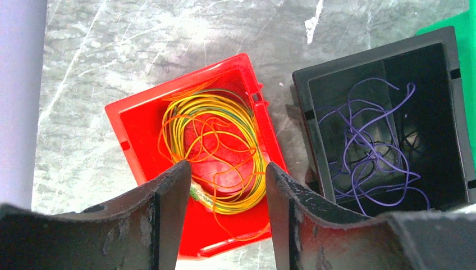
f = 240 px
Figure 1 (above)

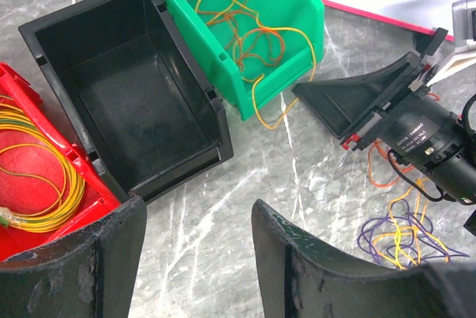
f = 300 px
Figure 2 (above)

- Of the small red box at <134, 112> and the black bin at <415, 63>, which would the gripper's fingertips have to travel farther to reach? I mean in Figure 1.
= black bin
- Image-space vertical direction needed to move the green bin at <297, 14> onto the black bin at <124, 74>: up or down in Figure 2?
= down
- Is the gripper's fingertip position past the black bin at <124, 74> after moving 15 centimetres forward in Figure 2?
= No
